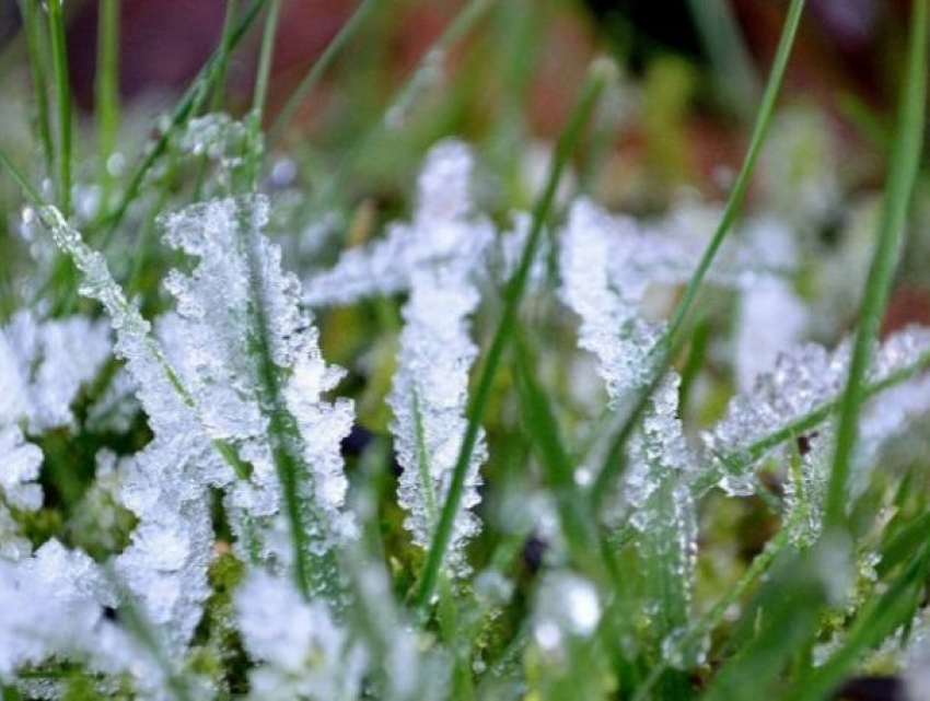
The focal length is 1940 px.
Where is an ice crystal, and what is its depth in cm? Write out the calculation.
Location: (429, 335)
Edge pixels: (429, 154), (452, 561)
Span in the image = √((452 − 429)² + (561 − 154)²) = 408 px
Physical span ≈ 3.4 cm
Depth = focal length × physical span / span in the image = 1940 × 3.4 / 408 = 16.2 cm
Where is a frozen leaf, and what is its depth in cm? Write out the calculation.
Location: (258, 381)
Edge pixels: (206, 203), (321, 591)
Span in the image = √((321 − 206)² + (591 − 203)²) = 405 px
Physical span ≈ 2.8 cm
Depth = focal length × physical span / span in the image = 1940 × 2.8 / 405 = 13.4 cm
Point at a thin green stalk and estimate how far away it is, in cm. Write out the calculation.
Location: (508, 322)
Edge pixels: (416, 602), (600, 59)
Span in the image = √((600 − 416)² + (602 − 59)²) = 573 px
Physical span ≈ 3.7 cm
Depth = focal length × physical span / span in the image = 1940 × 3.7 / 573 = 12.5 cm
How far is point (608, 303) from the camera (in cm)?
15.9
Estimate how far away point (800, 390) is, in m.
0.155
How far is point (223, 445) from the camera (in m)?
0.134
